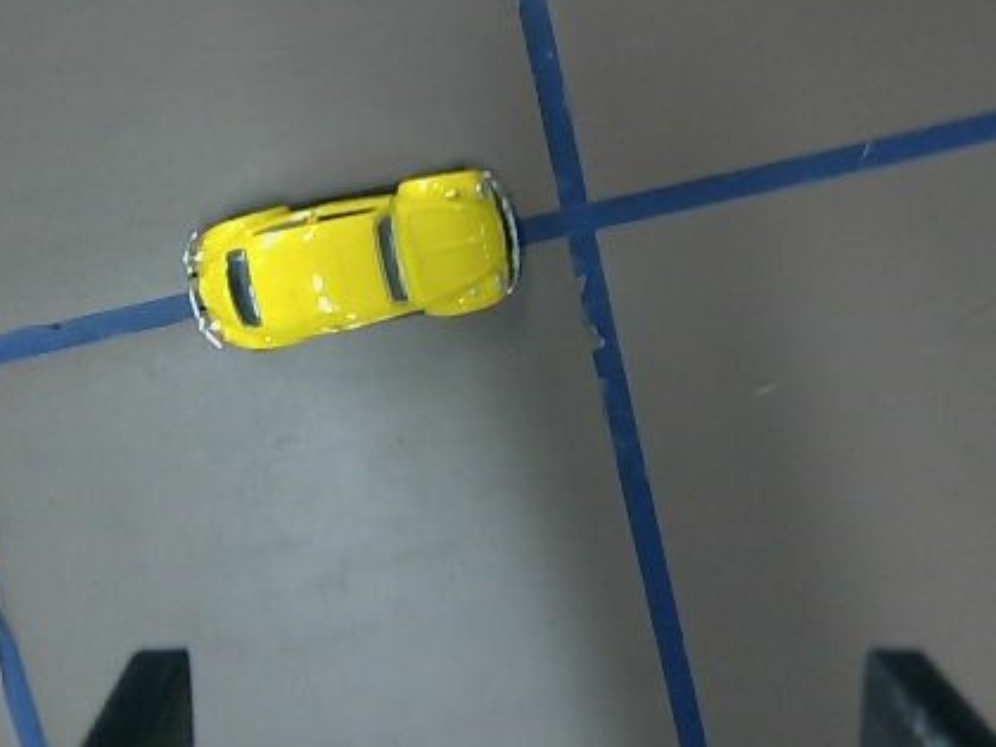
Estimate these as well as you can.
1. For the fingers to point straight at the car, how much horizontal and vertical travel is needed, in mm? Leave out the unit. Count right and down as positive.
(-61, -39)
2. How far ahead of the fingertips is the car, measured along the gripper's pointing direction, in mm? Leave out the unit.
184
